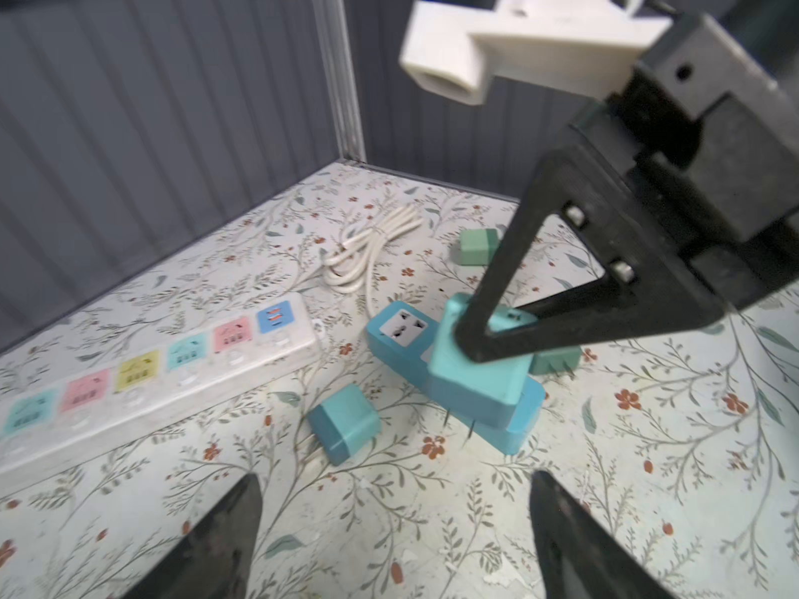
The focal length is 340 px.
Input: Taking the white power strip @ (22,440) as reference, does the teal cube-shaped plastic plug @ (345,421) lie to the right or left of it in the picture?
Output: right
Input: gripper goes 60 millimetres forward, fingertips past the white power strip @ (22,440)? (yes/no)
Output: no
